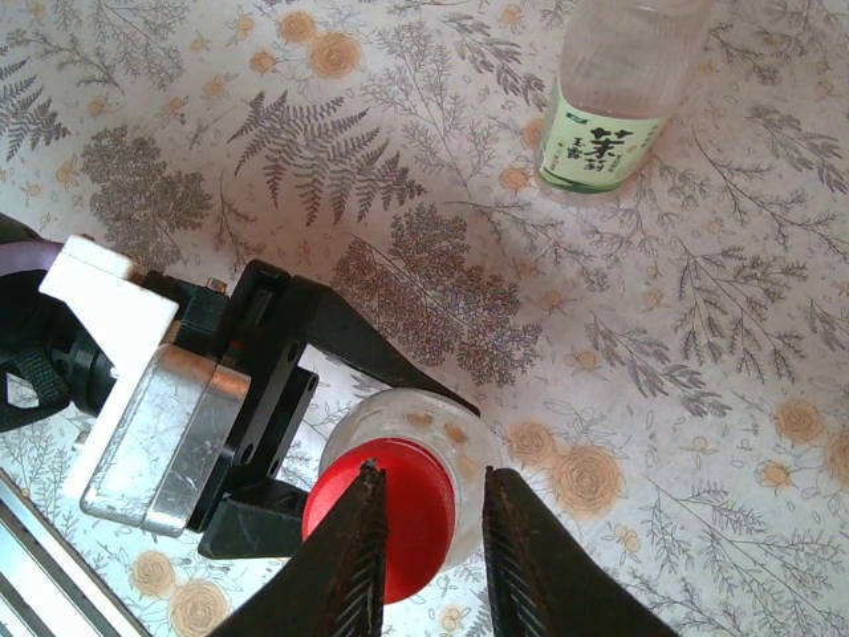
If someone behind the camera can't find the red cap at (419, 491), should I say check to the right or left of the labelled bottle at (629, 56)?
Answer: Left
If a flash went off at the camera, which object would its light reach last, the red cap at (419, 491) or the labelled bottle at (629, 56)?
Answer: The labelled bottle
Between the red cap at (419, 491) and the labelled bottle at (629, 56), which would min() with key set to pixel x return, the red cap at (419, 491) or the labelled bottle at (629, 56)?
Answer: The red cap
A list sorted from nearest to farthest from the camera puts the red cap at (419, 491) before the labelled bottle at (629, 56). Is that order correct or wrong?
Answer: Correct
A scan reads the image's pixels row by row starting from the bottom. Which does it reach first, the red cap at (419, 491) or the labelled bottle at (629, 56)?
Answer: The red cap
